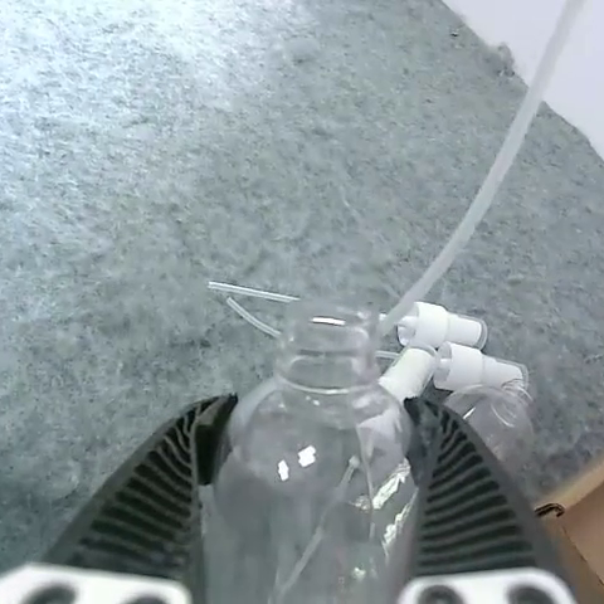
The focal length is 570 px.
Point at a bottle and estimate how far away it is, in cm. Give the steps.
Position in the image: (310, 496)
Opposite edges: (219, 453), (405, 453)
Span in pixels = 405 - 219 = 186 px
Real span ≈ 3.8 cm
Distance from the camera = focal length × real span / span in pixels = 570 × 3.8 / 186 = 11.6 cm
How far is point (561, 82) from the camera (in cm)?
49.9
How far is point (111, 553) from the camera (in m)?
0.080
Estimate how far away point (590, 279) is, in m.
0.380
